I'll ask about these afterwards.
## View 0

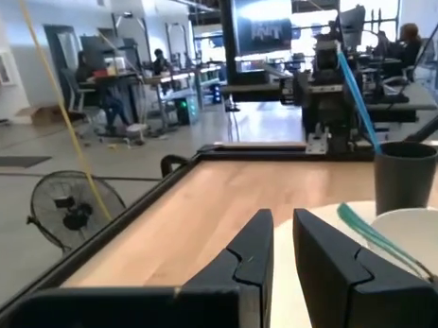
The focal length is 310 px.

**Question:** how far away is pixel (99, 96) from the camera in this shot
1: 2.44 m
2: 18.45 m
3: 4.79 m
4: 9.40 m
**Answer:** 3: 4.79 m

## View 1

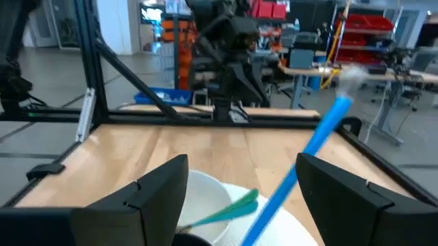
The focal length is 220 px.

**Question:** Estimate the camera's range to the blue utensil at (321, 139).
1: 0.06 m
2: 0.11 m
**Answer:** 2: 0.11 m

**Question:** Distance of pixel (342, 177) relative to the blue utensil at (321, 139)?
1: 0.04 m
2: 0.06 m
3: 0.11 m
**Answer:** 1: 0.04 m

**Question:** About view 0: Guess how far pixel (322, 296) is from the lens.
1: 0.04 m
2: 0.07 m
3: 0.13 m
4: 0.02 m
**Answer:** 2: 0.07 m

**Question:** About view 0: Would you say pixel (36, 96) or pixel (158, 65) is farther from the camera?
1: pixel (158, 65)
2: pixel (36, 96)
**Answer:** 2: pixel (36, 96)

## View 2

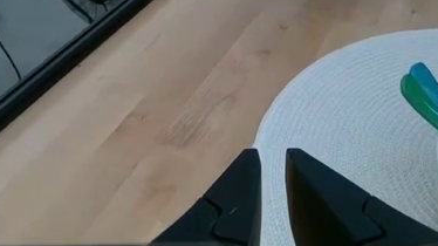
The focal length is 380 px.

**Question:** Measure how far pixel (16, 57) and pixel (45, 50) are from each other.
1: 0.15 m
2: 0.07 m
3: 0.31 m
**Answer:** 1: 0.15 m

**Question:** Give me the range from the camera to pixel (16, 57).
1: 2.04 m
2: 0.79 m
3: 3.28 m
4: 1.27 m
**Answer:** 1: 2.04 m

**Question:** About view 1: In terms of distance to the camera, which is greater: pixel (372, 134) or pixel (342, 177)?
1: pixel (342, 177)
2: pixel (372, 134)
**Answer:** 2: pixel (372, 134)

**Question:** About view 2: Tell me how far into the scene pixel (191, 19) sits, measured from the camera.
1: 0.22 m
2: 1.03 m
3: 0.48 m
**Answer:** 3: 0.48 m

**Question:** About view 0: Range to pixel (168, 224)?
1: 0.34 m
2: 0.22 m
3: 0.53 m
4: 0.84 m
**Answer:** 3: 0.53 m

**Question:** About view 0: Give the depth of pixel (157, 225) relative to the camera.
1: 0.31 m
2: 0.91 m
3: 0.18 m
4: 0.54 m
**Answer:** 4: 0.54 m

